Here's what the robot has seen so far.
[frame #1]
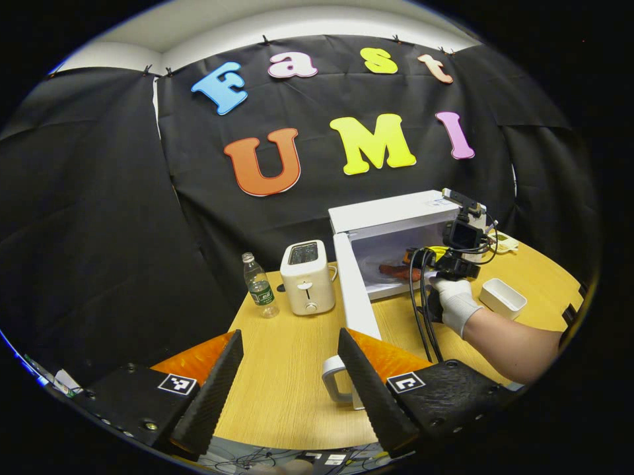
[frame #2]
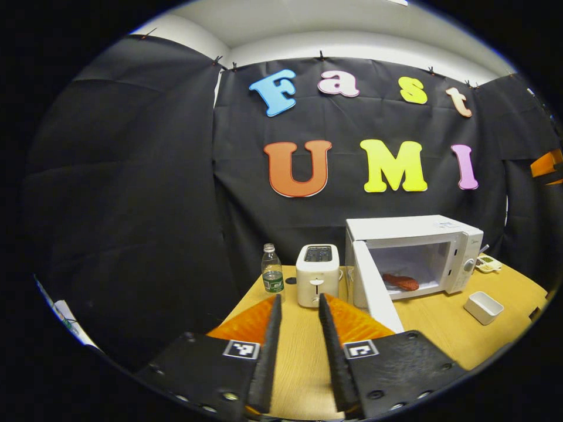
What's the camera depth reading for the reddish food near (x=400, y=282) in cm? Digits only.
44.1

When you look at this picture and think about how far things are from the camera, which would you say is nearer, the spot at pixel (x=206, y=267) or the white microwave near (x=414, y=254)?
white microwave near (x=414, y=254)

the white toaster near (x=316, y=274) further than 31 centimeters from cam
Yes.

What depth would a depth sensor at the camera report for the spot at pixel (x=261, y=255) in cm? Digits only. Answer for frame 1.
87.3

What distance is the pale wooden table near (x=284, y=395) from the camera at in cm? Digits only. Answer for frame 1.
29.0

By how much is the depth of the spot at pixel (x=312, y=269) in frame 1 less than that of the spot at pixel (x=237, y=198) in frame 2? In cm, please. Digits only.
34.6

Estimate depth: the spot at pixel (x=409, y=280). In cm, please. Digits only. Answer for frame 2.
43.4

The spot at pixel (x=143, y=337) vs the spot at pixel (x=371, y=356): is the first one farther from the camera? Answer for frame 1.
Yes.

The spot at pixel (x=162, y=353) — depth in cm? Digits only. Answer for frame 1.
54.3

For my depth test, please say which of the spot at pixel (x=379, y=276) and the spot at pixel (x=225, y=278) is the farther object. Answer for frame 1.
spot at pixel (x=225, y=278)

